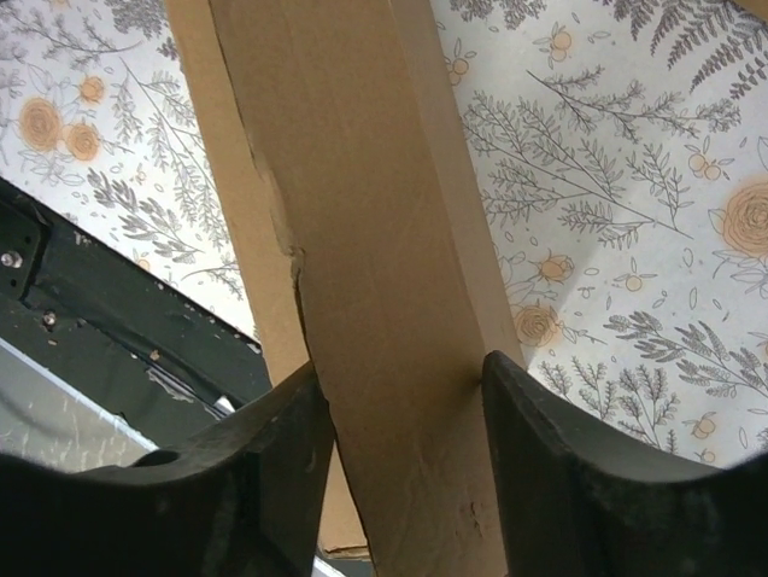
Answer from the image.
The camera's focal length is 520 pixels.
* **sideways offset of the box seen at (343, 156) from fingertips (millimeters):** left: 17
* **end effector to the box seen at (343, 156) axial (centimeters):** 3.4
